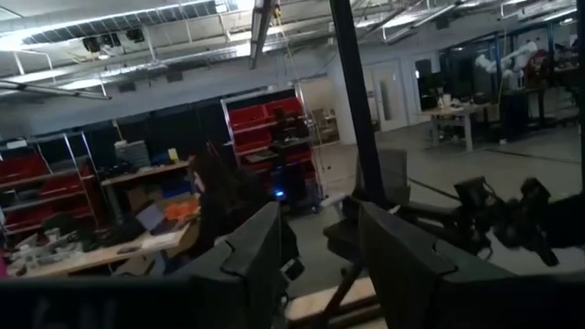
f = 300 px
Is it pixel x=127, y=172 or pixel x=37, y=18 that's closer to the camera? pixel x=37, y=18
In this picture, how far from the camera is pixel x=111, y=95 in feet? Roughly is fine. Leave out the unit. 17
Going by depth from the camera, is pixel x=59, y=252 the nearer one relative to pixel x=541, y=68? Write 1 for yes and 0 for no. 1
